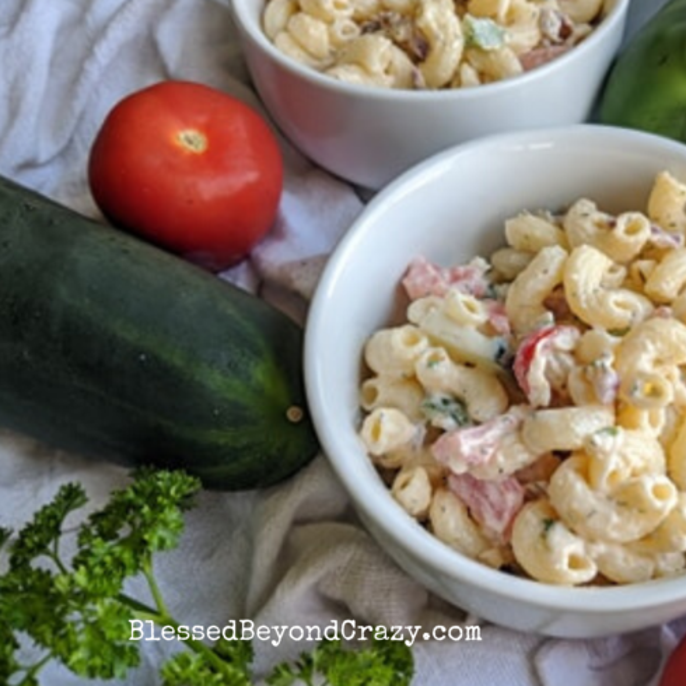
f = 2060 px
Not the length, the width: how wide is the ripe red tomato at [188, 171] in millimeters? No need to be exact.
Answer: 50 mm
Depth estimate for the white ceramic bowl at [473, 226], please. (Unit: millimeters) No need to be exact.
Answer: 520 mm
